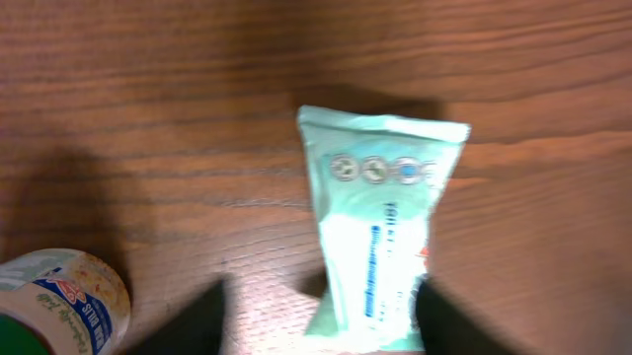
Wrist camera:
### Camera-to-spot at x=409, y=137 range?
16 centimeters.

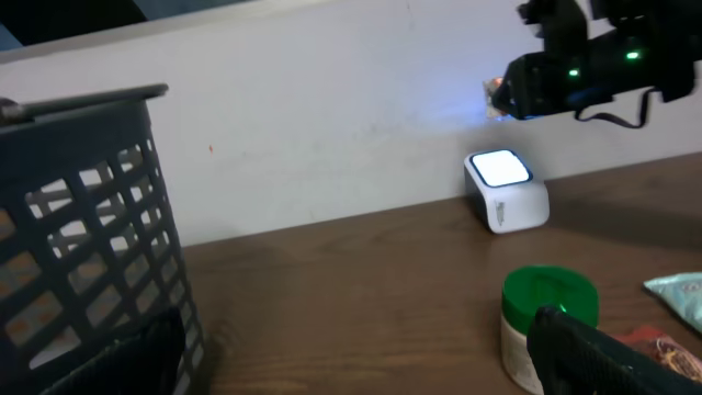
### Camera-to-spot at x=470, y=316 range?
37 centimeters.

